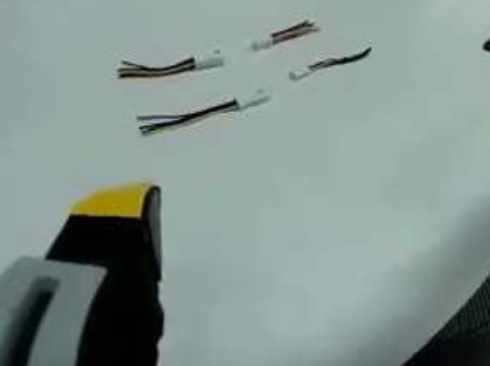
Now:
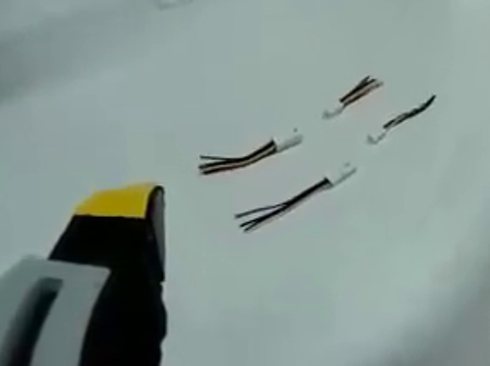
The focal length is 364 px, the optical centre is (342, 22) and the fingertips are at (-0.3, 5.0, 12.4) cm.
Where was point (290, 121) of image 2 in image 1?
[215, 43]
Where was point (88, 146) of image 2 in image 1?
[27, 45]
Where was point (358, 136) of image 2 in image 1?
[280, 70]
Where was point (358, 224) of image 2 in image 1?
[257, 148]
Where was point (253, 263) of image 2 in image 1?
[142, 165]
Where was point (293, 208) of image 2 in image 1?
[196, 121]
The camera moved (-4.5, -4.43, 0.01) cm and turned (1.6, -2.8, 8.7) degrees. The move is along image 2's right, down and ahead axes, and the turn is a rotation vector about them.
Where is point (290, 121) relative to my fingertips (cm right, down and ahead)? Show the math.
In image 1: (215, 43)
Lens distortion: small
With the camera's turn undone = (215, 43) rotated by (-1.6, 2.8, -8.7) degrees = (240, 70)
Shift in y = 70 − 121 = -51 px
Pixels from centre = 70 − 22 = 48 px
Depth = (focal length × move down − pixels from centre × move ahead) / shift = (364 × (-4.43) − 48 × 0.01) / (-51) = (-1612.52 − 0.48) / (-51) = -1613 / (-51) = 31.6 cm
Right of the camera ≈ -4.7 cm
Down from the camera ≈ 8.8 cm
Offset = (right, down, depth) − fingertips = (-4.7, 8.8, 31.6) − (-0.3, 5.0, 12.4) = (-4.4, 3.8, 19.2) cm
Between the fingers? no
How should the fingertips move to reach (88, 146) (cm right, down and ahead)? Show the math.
In image 1: (27, 45)
Lens distortion: too large to triangulate
Estimated depth ≈ 25.6 cm
Right of the camera ≈ -23.0 cm
Down from the camera ≈ 11.2 cm
Offset = (right, down, depth) − fingertips = (-23.0, 11.2, 25.6) − (-0.3, 5.0, 12.4) = (-22.7, 6.2, 13.2) cm
Between the fingers? no
